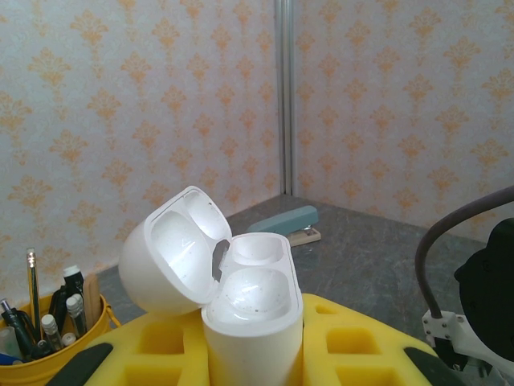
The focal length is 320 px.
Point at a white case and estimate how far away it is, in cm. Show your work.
Location: (250, 303)
Edges: (154, 212), (299, 363)
Size in the image = sqrt((299 - 154)**2 + (363 - 212)**2) = 209 px
Actual size ~ 4.4 cm
Depth = focal length * actual size / size in the image = 320 * 4.4 / 209 = 6.7 cm
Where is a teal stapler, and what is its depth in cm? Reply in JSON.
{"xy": [293, 224], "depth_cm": 60.6}
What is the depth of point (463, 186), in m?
0.648
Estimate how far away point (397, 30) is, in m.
0.659
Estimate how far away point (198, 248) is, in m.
0.079
